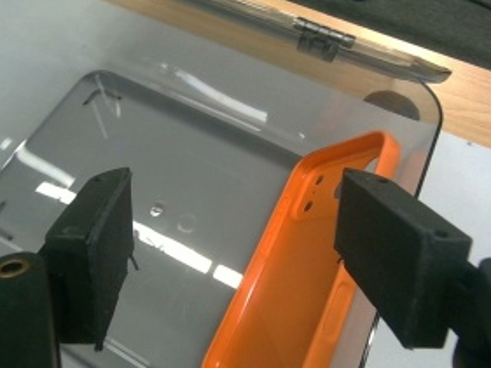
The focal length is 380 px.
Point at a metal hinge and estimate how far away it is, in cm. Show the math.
Location: (322, 40)
Edges: (315, 56), (326, 27)
Apparent span = √((326 - 315)² + (56 - 27)²) = 31 px
Physical span ≈ 1.4 cm
Distance = focal length × physical span / apparent span = 380 × 1.4 / 31 = 17.2 cm
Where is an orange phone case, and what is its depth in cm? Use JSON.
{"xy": [271, 349], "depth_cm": 18.5}
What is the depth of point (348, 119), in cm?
28.1
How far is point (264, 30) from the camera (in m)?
0.201
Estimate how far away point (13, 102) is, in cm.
25.0
